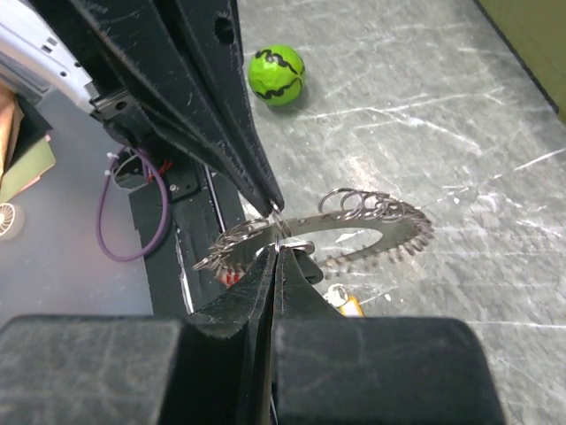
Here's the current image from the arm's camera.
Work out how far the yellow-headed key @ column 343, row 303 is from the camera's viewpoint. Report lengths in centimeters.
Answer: ~40.4cm.
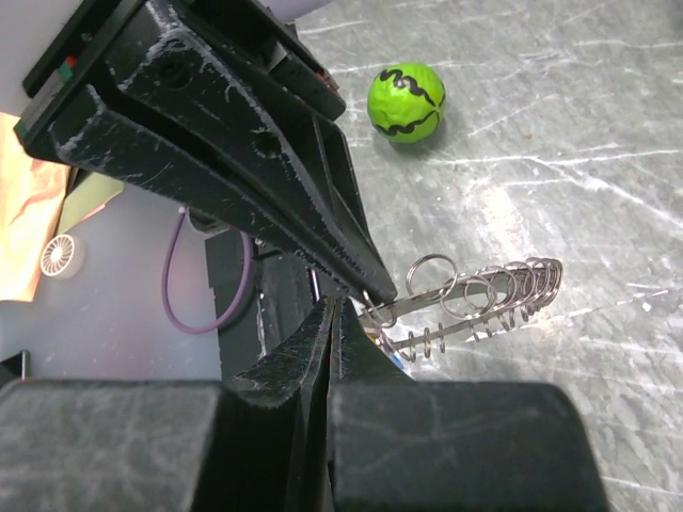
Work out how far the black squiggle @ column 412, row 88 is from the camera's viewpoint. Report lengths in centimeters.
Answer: ~40.9cm.
